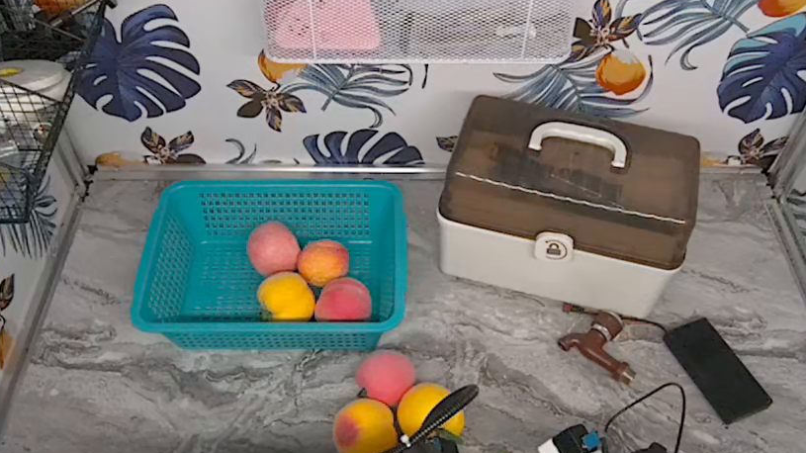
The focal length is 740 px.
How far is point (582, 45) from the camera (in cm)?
108.5
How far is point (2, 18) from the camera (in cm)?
98.6
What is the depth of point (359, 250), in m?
1.123
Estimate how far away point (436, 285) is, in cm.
109.7
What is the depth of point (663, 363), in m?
1.019
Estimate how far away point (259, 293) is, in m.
1.007
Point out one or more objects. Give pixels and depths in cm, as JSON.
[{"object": "pink triangle object", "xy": [334, 12], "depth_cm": 90.9}, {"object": "brown white storage box", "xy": [589, 207], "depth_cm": 91.5}, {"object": "black phone", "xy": [728, 383], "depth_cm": 98.2}, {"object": "white bowl in wire basket", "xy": [3, 94], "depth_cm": 81.1}]
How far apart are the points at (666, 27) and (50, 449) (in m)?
1.013
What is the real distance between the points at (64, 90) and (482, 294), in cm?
61.2
